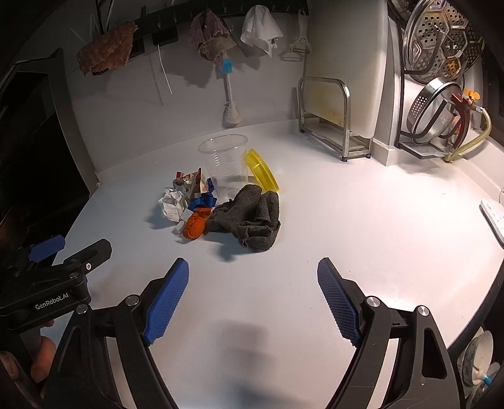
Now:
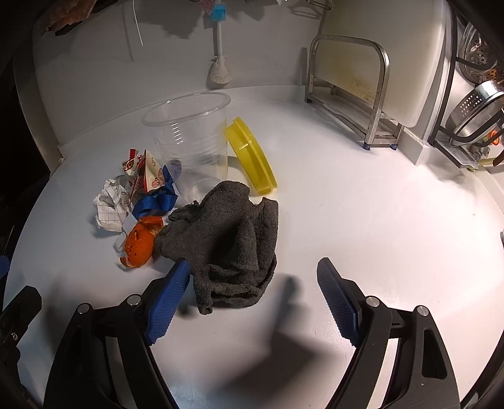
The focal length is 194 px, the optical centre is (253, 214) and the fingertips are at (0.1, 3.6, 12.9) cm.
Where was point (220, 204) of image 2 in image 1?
[247, 196]
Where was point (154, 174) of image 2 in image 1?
[204, 183]
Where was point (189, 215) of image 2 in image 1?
[227, 206]
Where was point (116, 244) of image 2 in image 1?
[175, 229]
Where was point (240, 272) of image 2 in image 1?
[261, 221]
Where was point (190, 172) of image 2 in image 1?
[222, 187]
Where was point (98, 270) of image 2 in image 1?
[160, 247]
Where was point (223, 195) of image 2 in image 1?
[248, 191]
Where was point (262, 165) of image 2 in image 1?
[269, 176]
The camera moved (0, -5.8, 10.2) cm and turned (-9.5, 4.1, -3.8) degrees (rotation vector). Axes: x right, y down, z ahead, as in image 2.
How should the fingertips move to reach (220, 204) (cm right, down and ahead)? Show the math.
Same point in image 1: (247, 196)
Lens distortion: small
Corrected for the turn = (247, 196) rotated by (9.5, -4.1, 3.8) degrees = (235, 162)
Parallax in y = 162 - 204 = -42 px
Pixels from centre = 162 - 214 = -52 px
Depth = (focal length * move down - pixels from centre * move ahead) / parallax = (194 * (-5.8) - (-52) * 10.2) / (-42) = (-1125.2 - (-530.4)) / (-42) = -594.8 / (-42) = 14.2 cm
Right of the camera = (x - centre x) * depth / focal length = (220 - 253) * 14.2 / 194 = -2.4 cm
Down from the camera = (y - centre y) * depth / focal length = (204 - 214) * 14.2 / 194 = -0.7 cm
Offset = (right, down, depth) - fingertips = (-2.4, -0.7, 14.2) - (0.1, 3.6, 12.9) = (-2.5, -4.3, 1.3) cm
Between the fingers? no
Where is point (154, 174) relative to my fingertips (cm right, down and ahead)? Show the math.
Same point in image 1: (204, 183)
Lens distortion: too large to triangulate
Depth by eye ~ 14.7 cm
Right of the camera ~ -8.4 cm
Down from the camera ~ -3.5 cm
Offset = (right, down, depth) - fingertips = (-8.4, -3.5, 14.7) - (0.1, 3.6, 12.9) = (-8.5, -7.1, 1.8) cm
Between the fingers? no
